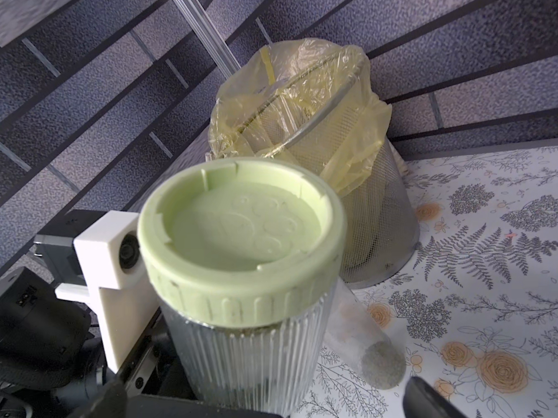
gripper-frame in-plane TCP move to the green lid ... left: 9 mm, then up: 40 mm
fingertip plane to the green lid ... 42 mm
